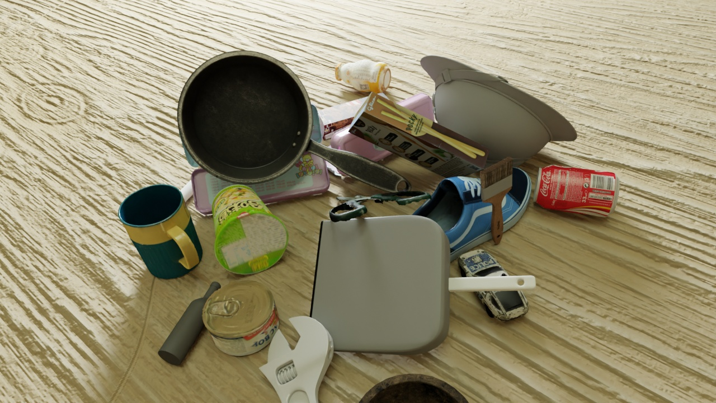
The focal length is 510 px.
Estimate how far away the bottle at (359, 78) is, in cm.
102.6
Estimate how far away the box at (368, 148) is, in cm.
87.2
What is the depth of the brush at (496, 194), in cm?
66.0
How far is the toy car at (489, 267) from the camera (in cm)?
63.8
